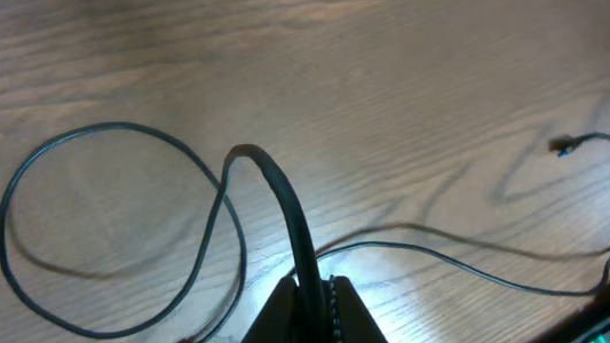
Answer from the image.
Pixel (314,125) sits 33.9 cm from the camera.
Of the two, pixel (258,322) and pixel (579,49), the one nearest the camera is pixel (258,322).
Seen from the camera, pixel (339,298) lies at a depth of 7.9 cm.
